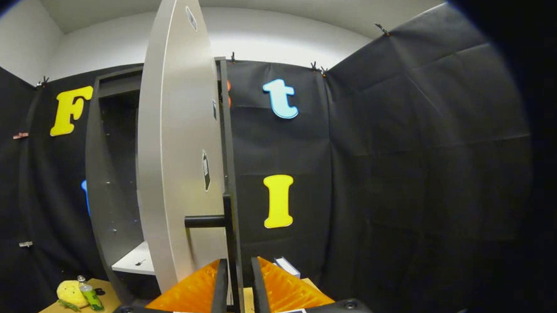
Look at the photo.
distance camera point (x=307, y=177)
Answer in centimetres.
108.9
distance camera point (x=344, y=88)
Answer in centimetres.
110.2
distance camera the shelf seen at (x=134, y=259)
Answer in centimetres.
41.3
